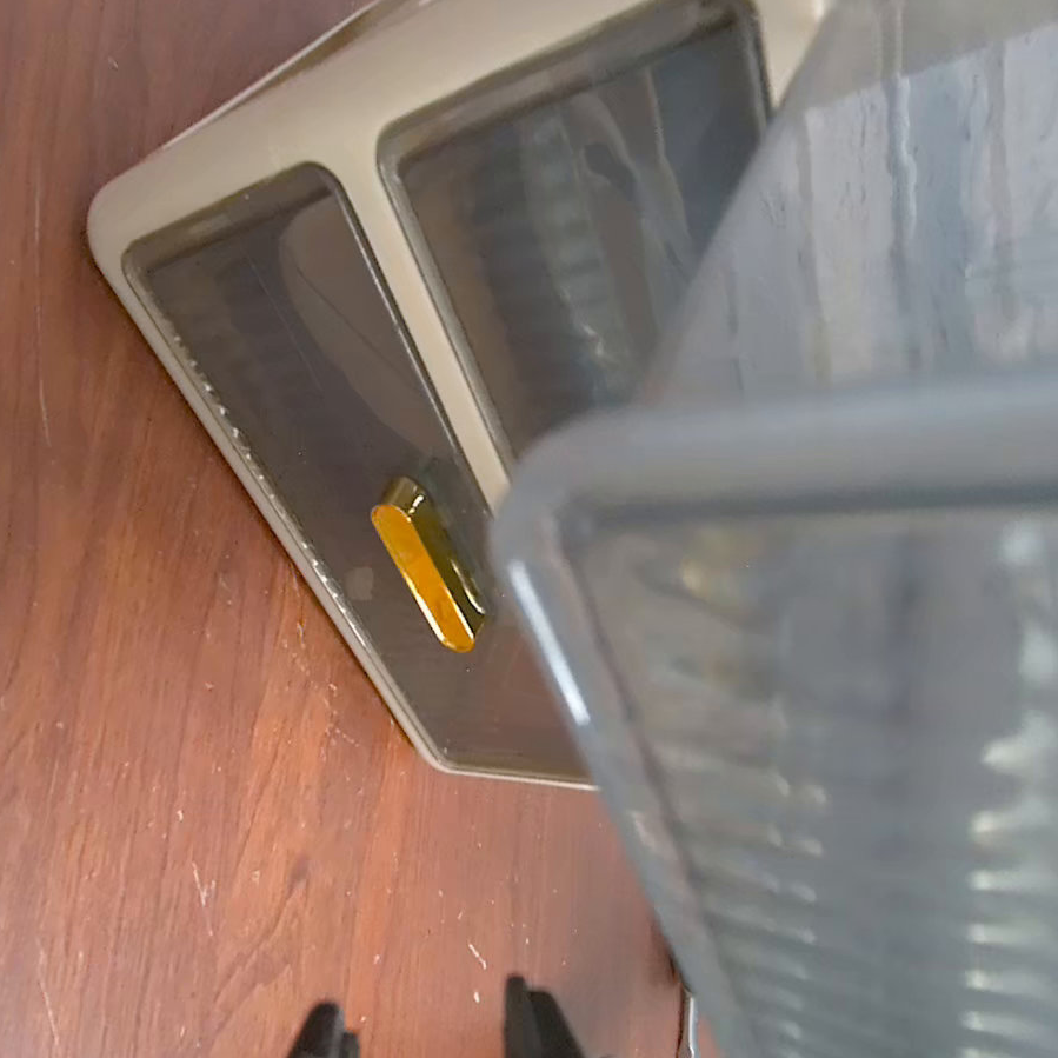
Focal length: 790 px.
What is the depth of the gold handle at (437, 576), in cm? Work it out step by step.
True size ≈ 4.9 cm
Opposite edges: (387, 486), (476, 645)
Size in pixels = √((476 - 387)² + (645 - 486)²) = 182 px
Depth = focal length · true size / size in pixels = 790 · 4.9 / 182 = 21.3 cm
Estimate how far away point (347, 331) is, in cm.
17.0
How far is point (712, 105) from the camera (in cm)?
11.6
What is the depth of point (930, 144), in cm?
7.1
